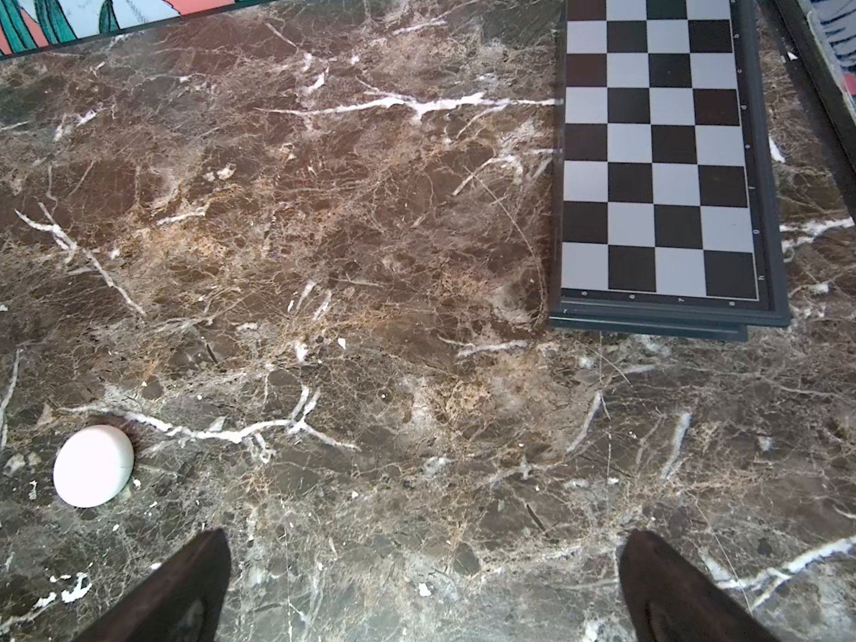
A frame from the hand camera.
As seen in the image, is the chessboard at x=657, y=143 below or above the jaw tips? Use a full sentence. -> The chessboard at x=657, y=143 appears above the jaw tips in the image.
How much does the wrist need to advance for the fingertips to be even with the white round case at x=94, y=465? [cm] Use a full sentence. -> The gripper's remaining advance to be level with the white round case at x=94, y=465 is 13.7 cm.
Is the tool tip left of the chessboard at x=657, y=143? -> Yep
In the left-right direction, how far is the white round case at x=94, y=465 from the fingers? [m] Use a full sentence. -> Lining my fingers up with the white round case at x=94, y=465 takes a sideways move of 0.217 m left.
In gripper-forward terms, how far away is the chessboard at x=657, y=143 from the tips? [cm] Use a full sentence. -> Projected onto the approach axis, the distance from the fingertips to the chessboard at x=657, y=143 comes to 21.7 cm.
